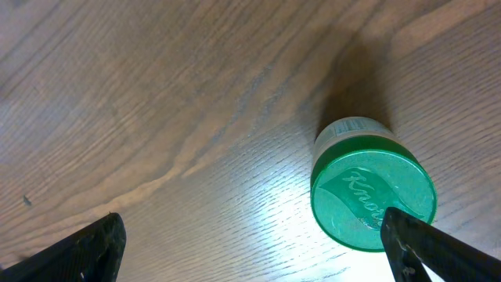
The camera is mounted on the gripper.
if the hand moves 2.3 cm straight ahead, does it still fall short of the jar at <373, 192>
yep
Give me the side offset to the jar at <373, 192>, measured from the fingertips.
6.9 cm to the right
